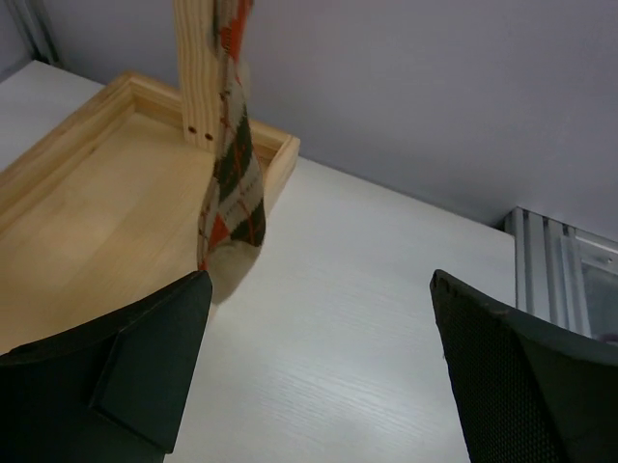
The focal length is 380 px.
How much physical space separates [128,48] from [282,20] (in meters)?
0.239

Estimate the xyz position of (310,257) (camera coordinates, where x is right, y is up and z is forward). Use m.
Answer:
(-0.004, -0.028, 0.428)

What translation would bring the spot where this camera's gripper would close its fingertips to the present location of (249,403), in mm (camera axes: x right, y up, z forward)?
(-58, -132, 182)

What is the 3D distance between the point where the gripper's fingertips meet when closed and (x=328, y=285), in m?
0.266

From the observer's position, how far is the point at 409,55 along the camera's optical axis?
0.413m

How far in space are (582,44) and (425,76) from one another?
0.484ft

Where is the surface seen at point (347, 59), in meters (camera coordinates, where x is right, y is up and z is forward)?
(0.039, 0.202, 0.438)

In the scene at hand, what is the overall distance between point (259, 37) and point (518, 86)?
0.983 ft

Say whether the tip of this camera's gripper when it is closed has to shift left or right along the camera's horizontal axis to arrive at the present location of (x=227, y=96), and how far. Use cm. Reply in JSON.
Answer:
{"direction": "left", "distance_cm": 3.7}

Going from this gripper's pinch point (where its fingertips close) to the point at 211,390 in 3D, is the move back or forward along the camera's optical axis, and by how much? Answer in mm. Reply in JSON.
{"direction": "forward", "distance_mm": 182}

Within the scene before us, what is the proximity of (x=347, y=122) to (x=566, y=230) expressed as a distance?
0.346 metres

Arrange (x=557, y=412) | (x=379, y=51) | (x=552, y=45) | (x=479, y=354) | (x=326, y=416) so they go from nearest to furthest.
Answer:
(x=557, y=412), (x=479, y=354), (x=326, y=416), (x=552, y=45), (x=379, y=51)

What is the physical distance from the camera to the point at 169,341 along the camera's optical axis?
0.365 feet

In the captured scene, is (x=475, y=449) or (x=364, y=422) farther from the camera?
(x=364, y=422)

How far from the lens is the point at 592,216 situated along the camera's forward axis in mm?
508

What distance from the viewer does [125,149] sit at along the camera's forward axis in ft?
1.492

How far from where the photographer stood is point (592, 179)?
46.4 centimetres

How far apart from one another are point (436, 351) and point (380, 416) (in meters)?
0.093

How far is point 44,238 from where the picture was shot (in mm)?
373

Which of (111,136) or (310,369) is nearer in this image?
(310,369)

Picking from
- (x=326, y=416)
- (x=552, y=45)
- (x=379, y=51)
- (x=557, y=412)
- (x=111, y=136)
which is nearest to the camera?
(x=557, y=412)

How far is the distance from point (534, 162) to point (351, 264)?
267 mm

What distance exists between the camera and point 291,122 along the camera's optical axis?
53.0 centimetres

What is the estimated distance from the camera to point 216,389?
0.332m

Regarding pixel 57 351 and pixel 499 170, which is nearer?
pixel 57 351

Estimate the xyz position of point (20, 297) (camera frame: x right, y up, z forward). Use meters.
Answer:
(-0.266, -0.060, 0.339)

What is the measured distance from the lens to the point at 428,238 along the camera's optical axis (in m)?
0.475
